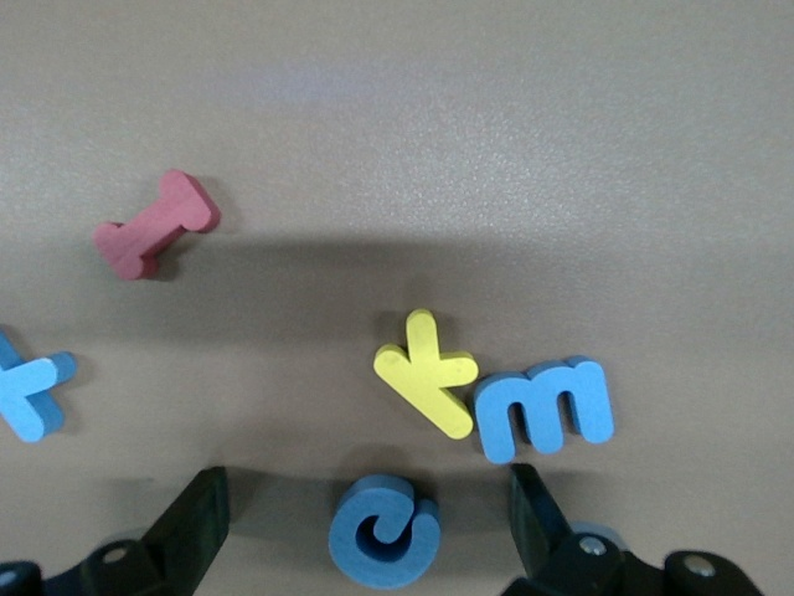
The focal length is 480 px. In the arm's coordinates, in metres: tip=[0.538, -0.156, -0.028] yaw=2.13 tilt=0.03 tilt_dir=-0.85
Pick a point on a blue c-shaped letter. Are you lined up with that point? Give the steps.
Blue c-shaped letter: at (385, 537)
Spot straight below the gripper: (368, 474)
Gap right in the picture ≈ 0.007 m
Gap up in the picture ≈ -0.003 m
Picture right, in the arm's axes = (cos(yaw), sin(yaw)) = (cos(2.13), sin(2.13)) = (-0.531, 0.848)
Picture up, in the arm's axes = (-sin(yaw), cos(yaw)) = (-0.848, -0.531)
Move = gap right × picture right + gap up × picture up = 0.007 × (-0.531, 0.848) + (-0.003) × (-0.848, -0.531) = (-0.001, 0.008) m
Goal = tip + move = (0.538, -0.156) + (-0.001, 0.008) = (0.537, -0.148) m
Distance to move = √((-0.001)² + 0.008²) = 0.008 m
Lined up (within 0.02 m)? 0.008 < 0.02, so yes
